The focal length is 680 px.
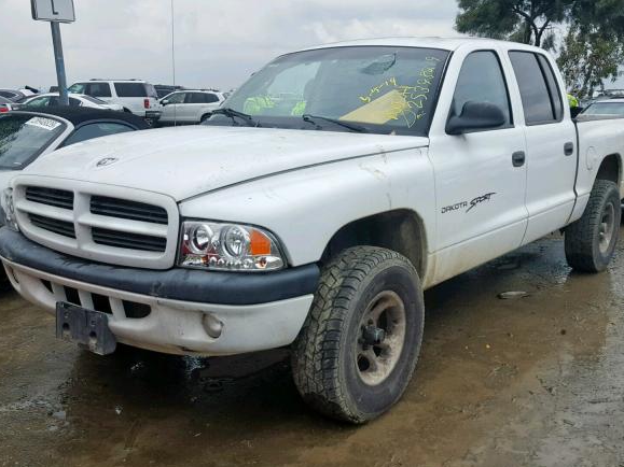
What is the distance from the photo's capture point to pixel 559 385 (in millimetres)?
3668

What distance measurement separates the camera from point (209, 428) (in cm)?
325

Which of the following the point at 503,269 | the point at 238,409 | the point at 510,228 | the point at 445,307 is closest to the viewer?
the point at 238,409

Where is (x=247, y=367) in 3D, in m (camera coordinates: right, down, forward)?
(-0.38, 0.78, 3.98)

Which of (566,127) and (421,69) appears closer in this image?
(421,69)

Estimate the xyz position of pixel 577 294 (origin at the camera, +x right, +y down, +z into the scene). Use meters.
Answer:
(2.09, 0.48, 5.35)

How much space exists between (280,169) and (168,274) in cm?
66

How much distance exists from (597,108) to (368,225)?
25.2 feet

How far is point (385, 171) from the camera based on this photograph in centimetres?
324

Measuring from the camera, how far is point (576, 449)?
2997mm

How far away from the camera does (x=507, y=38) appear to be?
2684 cm

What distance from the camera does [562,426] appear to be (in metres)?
3.20

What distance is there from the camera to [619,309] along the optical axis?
4.97 m

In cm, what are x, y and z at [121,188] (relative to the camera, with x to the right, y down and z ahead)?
(-78, -18, 282)

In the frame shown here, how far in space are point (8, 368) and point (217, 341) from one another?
1.95 metres

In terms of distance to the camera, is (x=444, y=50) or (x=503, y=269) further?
(x=503, y=269)

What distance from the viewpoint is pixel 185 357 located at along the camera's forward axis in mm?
4150

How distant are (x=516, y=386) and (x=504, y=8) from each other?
78.9ft

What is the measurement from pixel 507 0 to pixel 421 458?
24.4 meters

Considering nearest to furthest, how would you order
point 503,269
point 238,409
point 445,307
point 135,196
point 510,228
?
point 135,196 → point 238,409 → point 510,228 → point 445,307 → point 503,269

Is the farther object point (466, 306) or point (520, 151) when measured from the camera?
point (466, 306)

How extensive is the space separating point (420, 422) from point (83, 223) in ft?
5.92

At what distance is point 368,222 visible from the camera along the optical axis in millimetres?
3450
